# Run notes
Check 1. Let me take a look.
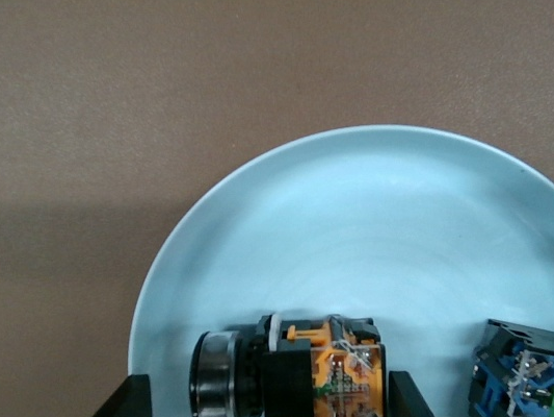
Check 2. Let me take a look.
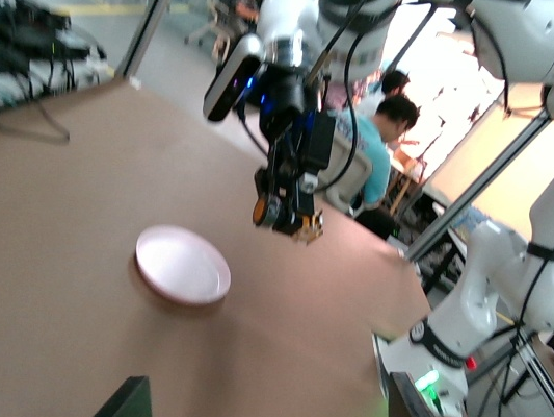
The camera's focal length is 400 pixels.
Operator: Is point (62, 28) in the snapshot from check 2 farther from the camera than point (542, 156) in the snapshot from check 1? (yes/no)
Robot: yes
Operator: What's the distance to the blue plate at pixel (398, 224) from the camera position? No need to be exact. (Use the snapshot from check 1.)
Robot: 15 centimetres
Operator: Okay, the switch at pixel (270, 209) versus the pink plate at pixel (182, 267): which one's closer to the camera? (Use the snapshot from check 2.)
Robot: the switch
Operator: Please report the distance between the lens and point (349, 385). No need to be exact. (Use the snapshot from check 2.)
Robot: 78 centimetres
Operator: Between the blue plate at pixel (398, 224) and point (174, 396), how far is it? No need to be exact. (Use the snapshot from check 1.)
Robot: 11 centimetres
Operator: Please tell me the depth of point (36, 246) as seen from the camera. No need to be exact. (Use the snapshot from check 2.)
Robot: 64 centimetres
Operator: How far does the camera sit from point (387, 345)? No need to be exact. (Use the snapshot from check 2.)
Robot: 95 centimetres
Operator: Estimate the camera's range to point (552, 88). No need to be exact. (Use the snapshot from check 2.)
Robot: 58 centimetres
